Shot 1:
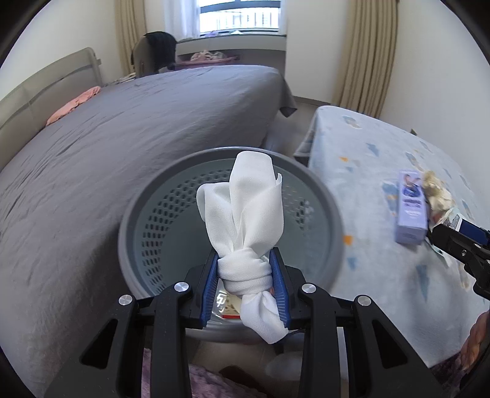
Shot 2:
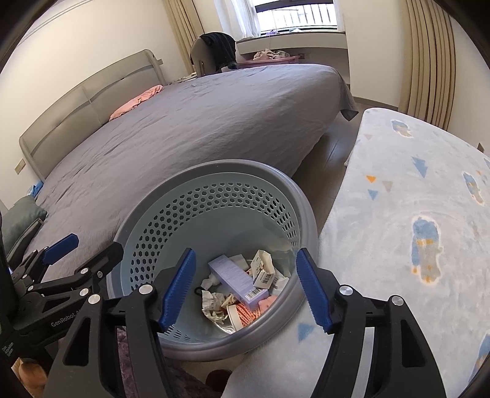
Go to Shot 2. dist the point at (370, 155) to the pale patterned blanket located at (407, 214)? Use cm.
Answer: 12.2 cm
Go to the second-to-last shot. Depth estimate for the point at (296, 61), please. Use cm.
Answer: 142.8 cm
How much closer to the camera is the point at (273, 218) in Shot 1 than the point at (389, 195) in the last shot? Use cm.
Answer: 6.9 cm
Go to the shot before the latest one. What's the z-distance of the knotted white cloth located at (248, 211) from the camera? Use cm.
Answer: 11.7 cm
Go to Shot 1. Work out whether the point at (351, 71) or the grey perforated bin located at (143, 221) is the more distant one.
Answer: the point at (351, 71)
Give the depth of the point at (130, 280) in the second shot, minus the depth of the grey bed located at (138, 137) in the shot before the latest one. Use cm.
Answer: -10.5 cm
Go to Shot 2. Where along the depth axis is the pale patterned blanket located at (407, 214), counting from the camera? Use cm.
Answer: 16.4 cm
